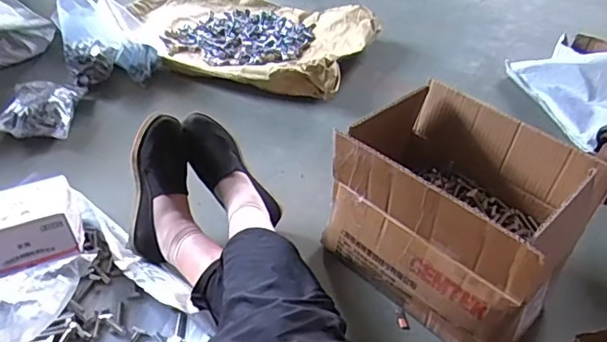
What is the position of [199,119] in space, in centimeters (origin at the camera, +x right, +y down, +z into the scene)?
(-18.5, -9.1, 90.3)

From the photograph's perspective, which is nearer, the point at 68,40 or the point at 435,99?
the point at 435,99

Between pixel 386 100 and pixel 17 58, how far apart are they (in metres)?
0.998

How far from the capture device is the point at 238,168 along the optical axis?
875 mm

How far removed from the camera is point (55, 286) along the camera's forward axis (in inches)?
27.40

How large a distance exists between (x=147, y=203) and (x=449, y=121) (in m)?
0.536

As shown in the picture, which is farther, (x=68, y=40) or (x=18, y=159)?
(x=68, y=40)

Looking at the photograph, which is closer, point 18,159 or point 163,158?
point 163,158

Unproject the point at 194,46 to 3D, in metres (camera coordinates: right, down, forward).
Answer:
(-0.315, -0.359, 1.478)

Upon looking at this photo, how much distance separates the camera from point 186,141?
34.38 inches

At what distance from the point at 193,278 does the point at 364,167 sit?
0.319m

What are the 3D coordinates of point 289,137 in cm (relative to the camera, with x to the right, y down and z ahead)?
(-3.4, -8.0, 119.1)

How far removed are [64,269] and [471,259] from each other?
59.0cm

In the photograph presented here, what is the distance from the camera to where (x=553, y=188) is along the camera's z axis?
30.62 inches

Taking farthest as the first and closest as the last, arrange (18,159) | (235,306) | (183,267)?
1. (18,159)
2. (183,267)
3. (235,306)

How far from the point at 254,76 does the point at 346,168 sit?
23.77 inches

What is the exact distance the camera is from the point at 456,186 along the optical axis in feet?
2.893

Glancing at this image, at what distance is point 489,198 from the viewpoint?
86.7cm

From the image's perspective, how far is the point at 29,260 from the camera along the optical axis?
81.0 centimetres

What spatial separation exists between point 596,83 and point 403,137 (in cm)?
75.9

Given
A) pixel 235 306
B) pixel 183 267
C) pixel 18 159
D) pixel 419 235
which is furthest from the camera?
pixel 18 159

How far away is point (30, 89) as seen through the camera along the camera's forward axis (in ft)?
3.837

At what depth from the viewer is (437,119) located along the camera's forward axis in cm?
89.1
